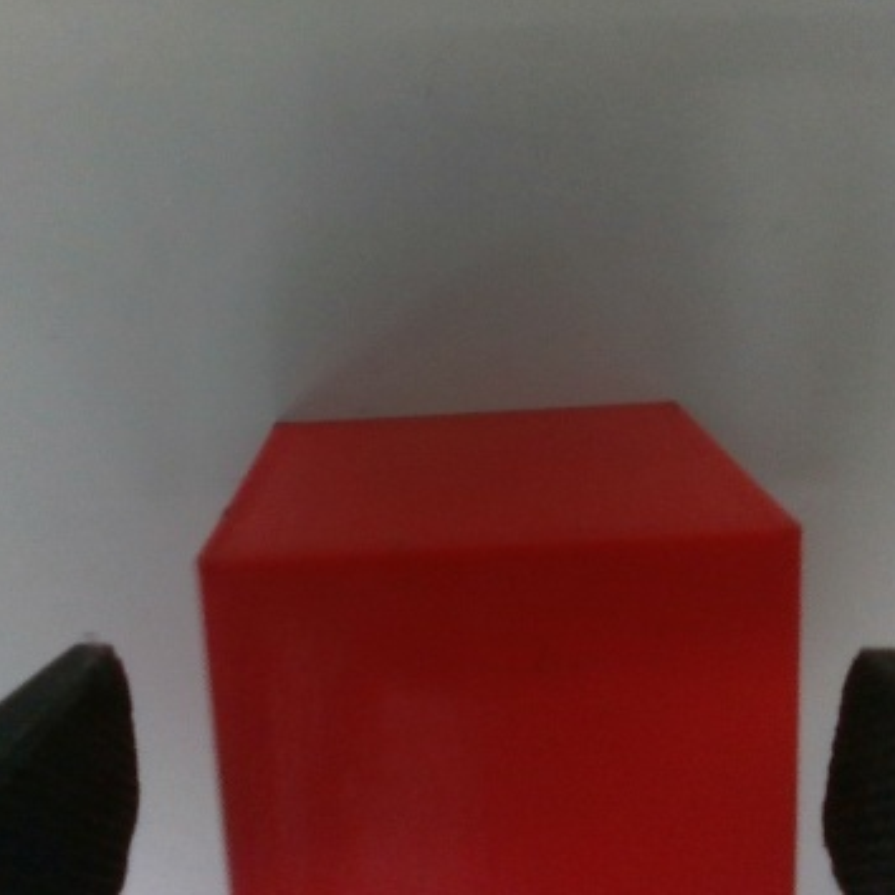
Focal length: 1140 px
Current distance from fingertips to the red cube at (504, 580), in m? 0.034 metres.
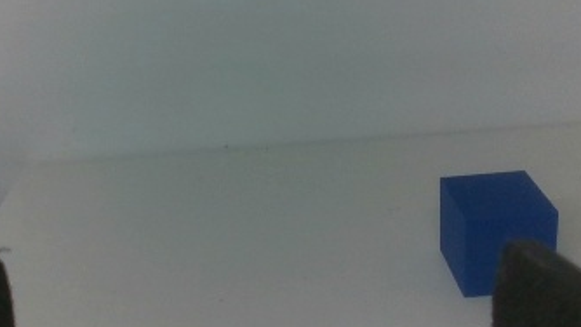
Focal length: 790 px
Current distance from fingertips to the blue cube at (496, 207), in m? 0.351 metres.
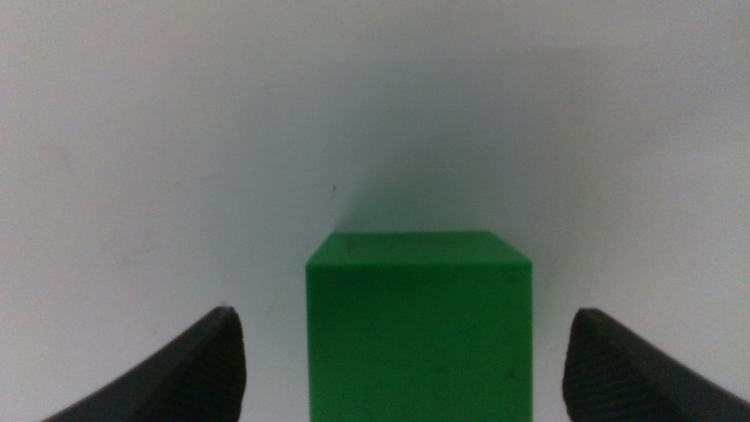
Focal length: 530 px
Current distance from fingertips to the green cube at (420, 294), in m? 0.015 metres.
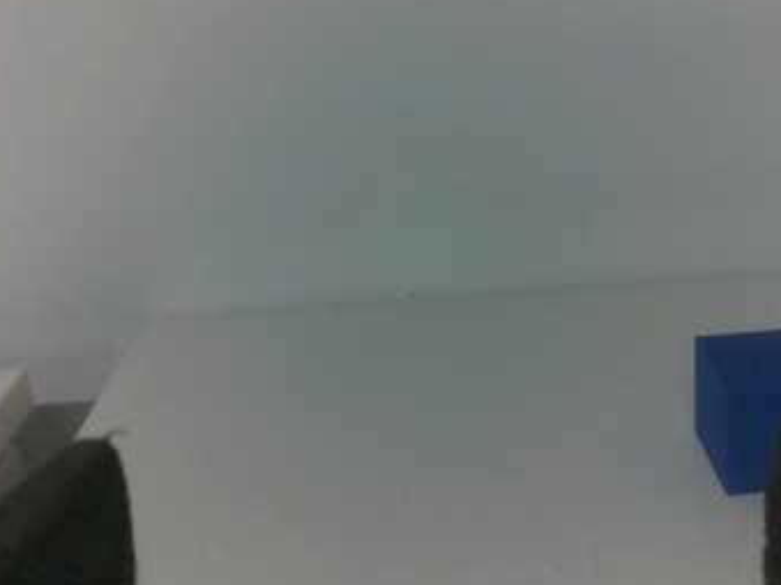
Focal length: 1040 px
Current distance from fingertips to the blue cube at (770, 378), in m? 0.352 metres.
